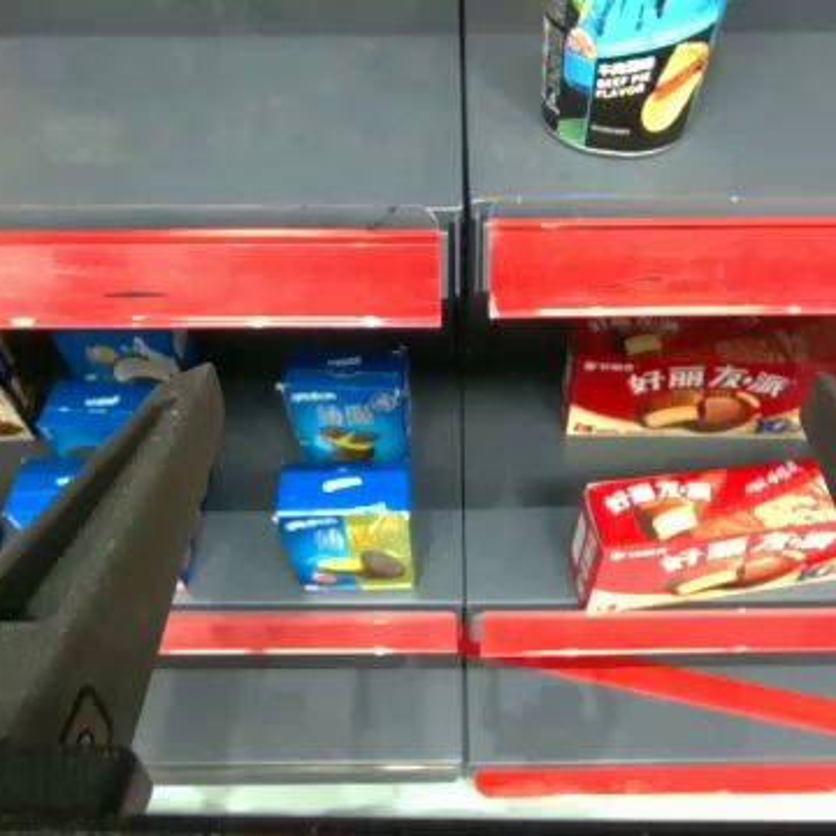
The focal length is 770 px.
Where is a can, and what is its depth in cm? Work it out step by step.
Pixel: (637, 68)
Opposite edges: (544, 78), (702, 78)
Apparent size = 702 - 544 = 158 px
Physical size ≈ 6.8 cm
Depth = focal length × physical size / apparent size = 770 × 6.8 / 158 = 33.1 cm
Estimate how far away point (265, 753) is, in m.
0.868
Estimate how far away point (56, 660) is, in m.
0.072
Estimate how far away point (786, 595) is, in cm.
61.0
